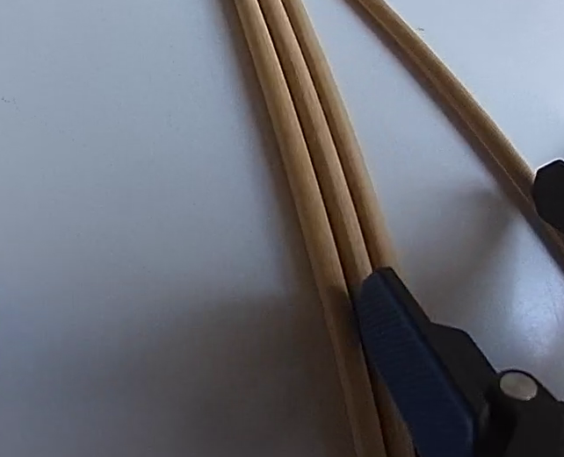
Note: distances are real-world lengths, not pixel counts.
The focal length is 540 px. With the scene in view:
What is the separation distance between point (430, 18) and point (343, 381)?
0.125 meters

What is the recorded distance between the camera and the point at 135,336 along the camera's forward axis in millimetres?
120

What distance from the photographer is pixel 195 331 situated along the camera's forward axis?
125 millimetres

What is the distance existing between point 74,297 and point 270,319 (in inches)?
1.84

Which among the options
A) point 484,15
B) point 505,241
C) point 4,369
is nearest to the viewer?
point 4,369

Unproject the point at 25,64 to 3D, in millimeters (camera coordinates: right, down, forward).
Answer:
(-70, -45, 132)

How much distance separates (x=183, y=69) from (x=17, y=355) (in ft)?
0.290

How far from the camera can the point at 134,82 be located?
13.9 centimetres

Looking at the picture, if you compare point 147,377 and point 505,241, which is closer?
point 147,377

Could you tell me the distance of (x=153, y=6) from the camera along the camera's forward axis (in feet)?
0.485

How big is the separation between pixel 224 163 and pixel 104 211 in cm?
3.4

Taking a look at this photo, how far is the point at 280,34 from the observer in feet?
0.492

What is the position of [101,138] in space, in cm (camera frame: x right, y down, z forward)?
(-4.6, -2.3, 13.2)

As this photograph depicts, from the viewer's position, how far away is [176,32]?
0.147 meters

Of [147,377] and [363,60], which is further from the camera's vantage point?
[363,60]

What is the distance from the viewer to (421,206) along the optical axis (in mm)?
151

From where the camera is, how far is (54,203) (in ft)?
0.406

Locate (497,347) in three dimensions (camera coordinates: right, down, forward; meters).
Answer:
(0.063, 0.036, 0.145)

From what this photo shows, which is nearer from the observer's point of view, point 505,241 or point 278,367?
point 278,367

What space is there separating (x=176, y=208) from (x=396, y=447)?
8.2cm

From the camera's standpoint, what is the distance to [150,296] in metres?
0.124

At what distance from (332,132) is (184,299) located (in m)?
0.060

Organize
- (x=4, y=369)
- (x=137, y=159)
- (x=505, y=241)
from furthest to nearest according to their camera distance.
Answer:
(x=505, y=241) → (x=137, y=159) → (x=4, y=369)
